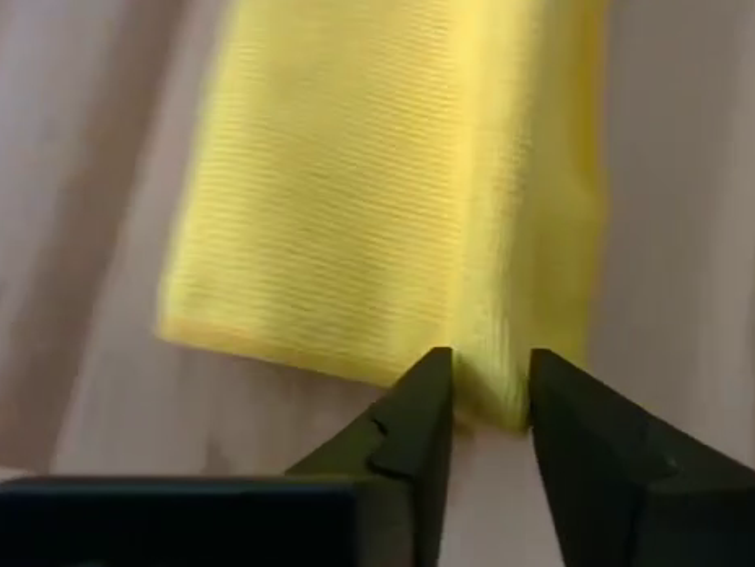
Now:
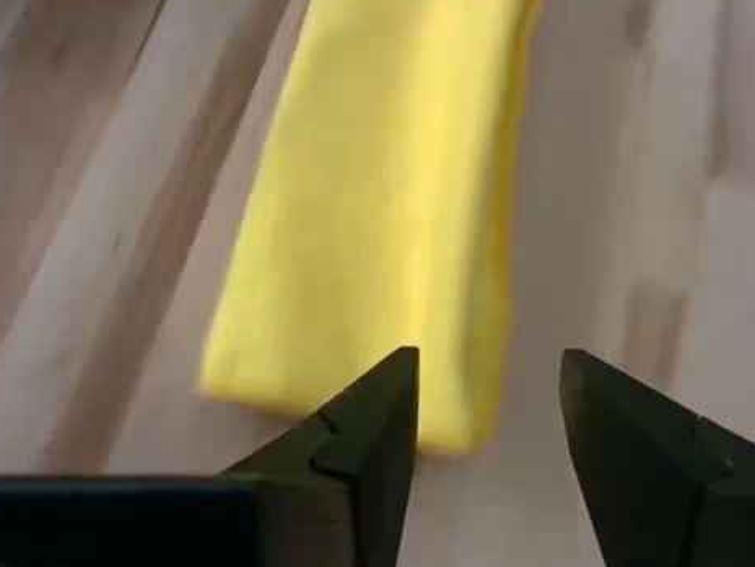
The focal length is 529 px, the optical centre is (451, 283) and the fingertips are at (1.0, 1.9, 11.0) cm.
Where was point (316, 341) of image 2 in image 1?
[319, 265]
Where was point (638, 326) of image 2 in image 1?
out of view
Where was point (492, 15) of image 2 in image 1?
out of view
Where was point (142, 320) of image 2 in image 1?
[93, 236]
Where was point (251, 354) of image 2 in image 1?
[228, 284]
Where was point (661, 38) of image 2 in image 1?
out of view
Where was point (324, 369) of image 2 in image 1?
[332, 302]
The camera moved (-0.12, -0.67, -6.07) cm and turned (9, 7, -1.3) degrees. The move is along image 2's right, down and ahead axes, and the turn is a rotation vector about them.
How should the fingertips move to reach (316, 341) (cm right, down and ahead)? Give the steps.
In image 1: (319, 265)
Lens distortion: small
With the camera's turn undone = (319, 265) rotated by (-9, -7, 1.3) degrees = (246, 346)
Shift in x = 246 - 316 = -70 px
Pixels from centre = 246 - 451 = -205 px
Depth = (focal length × move right - pixels from centre × move ahead) / shift = (529 × (-0.12) - (-205) × (-6.07)) / (-70) = (-63.48 - 1244.35) / (-70) = -1307.83 / (-70) = 18.7 cm
Right of the camera = (x - centre x) × depth / focal length = (316 - 451) × 18.7 / 529 = -4.8 cm
Down from the camera = (y - centre y) × depth / focal length = (341 - 283) × 18.7 / 529 = 2.1 cm
Offset = (right, down, depth) - fingertips = (-4.8, 2.1, 18.7) - (1.0, 1.9, 11.0) = (-5.8, 0.2, 7.7) cm
Between the fingers? no
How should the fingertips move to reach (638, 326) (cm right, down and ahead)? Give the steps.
In image 1: out of view, so can't triangulate
Estimated depth ≈ 24.3 cm
Right of the camera = (x - centre x) × depth / focal length = (638 - 451) × 24.3 / 529 = 8.6 cm
Down from the camera = (y - centre y) × depth / focal length = (326 - 283) × 24.3 / 529 = 2.0 cm
Offset = (right, down, depth) - fingertips = (8.6, 2.0, 24.3) - (1.0, 1.9, 11.0) = (7.6, 0.1, 13.3) cm
Between the fingers? no
